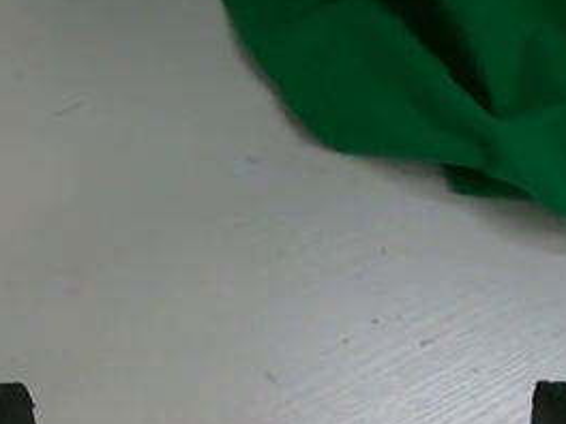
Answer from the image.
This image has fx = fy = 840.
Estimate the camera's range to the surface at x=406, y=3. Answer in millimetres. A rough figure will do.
The camera is 362mm from the surface at x=406, y=3.
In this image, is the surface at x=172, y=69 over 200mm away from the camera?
Yep
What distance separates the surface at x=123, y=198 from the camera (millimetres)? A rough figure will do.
It's roughly 334mm from the lens.
